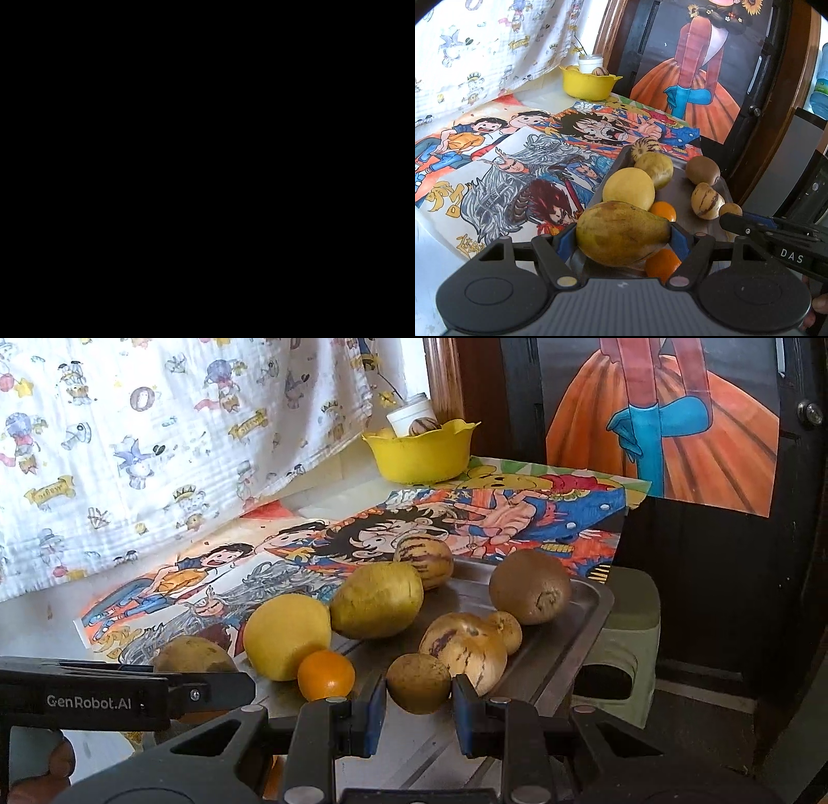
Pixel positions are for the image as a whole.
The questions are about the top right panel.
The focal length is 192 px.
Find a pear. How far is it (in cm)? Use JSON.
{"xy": [622, 233], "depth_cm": 11.7}
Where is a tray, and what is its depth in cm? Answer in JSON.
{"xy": [675, 189], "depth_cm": 29.4}
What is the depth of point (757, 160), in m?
0.808
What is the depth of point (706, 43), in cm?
71.3
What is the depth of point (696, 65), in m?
0.790
